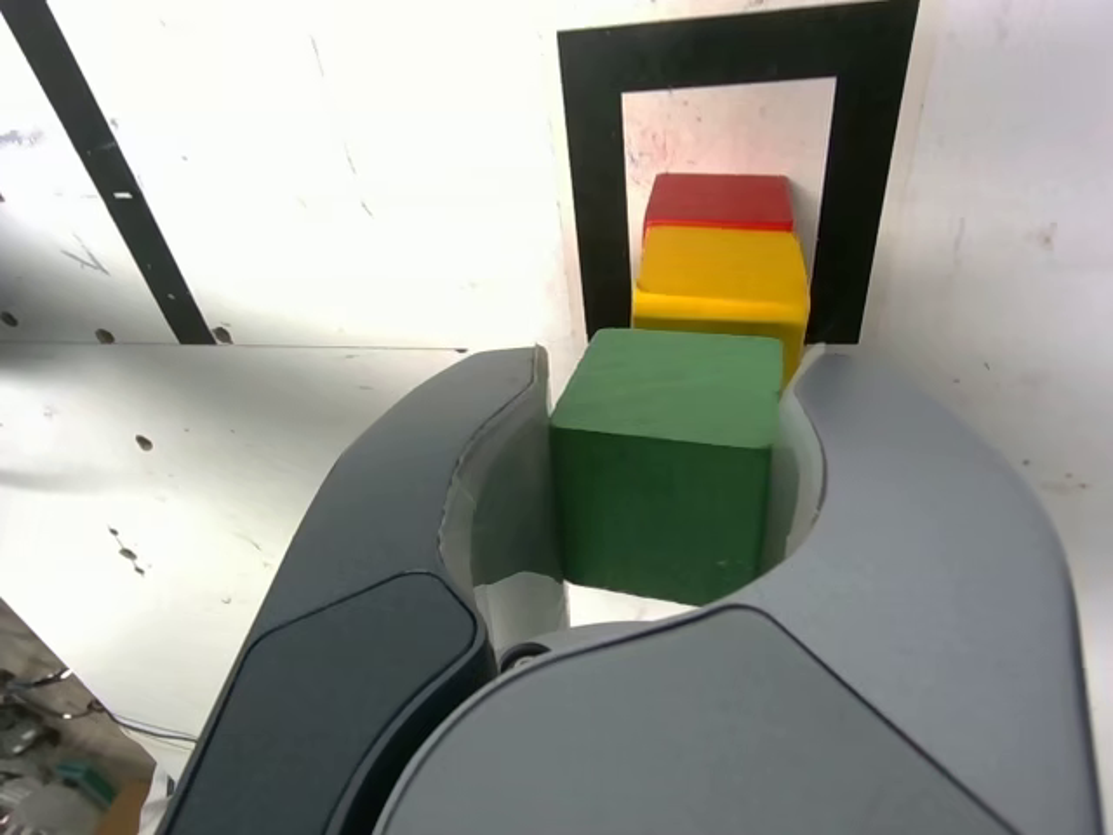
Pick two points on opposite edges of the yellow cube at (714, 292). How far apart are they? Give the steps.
Actual span ≈ 3.9 cm
Edge pixels: (638, 279), (808, 310)
Span in the image = √((808 - 638)² + (310 - 279)²) = 173 px
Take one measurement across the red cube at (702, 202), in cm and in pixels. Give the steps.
Actual span ≈ 4.1 cm
Edge pixels: (647, 203), (791, 201)
Span in the image = √((791 - 647)² + (203 - 201)²) = 144 px
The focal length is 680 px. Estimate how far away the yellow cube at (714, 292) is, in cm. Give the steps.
Distance from the camera = focal length × actual span / span in the image = 680 × 3.9 / 173 = 15.3 cm
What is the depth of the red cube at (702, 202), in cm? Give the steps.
Distance from the camera = focal length × actual span / span in the image = 680 × 4.1 / 144 = 19.4 cm
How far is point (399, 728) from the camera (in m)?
0.06
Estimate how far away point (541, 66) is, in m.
0.20
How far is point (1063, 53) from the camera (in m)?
0.18
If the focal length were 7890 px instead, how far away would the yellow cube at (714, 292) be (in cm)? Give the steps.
Distance from the camera = focal length × actual span / span in the image = 7890 × 3.9 / 173 = 177.9 cm
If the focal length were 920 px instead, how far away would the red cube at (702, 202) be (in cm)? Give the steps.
Distance from the camera = focal length × actual span / span in the image = 920 × 4.1 / 144 = 26.2 cm
